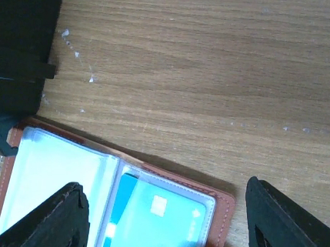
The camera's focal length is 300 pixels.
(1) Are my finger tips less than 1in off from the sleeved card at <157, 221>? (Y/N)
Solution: N
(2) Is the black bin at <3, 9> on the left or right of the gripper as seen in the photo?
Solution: left
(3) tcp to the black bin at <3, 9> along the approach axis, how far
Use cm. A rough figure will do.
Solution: 9
